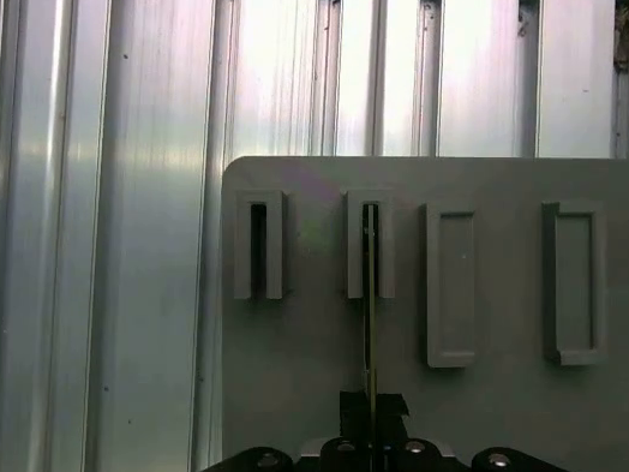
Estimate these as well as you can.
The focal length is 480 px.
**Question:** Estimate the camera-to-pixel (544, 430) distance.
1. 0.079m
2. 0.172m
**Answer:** 2. 0.172m

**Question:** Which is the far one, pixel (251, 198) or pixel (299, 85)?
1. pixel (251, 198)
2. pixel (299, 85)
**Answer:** 2. pixel (299, 85)

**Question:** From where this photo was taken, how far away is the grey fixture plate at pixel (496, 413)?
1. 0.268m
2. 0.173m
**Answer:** 2. 0.173m

